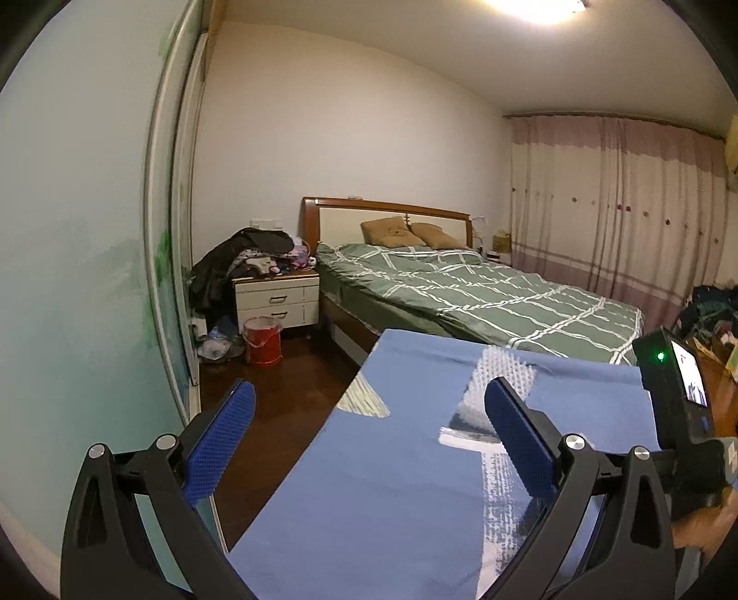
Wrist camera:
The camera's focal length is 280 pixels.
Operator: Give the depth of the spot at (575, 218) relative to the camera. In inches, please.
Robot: 93 in.
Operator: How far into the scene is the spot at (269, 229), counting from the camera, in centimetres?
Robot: 198 cm.
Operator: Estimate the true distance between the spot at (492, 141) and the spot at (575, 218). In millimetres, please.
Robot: 1376 mm.
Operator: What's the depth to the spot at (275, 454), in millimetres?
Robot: 1040 mm.
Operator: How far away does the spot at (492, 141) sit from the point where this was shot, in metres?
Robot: 2.83 m.
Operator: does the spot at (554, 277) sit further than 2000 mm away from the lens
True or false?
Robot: True.
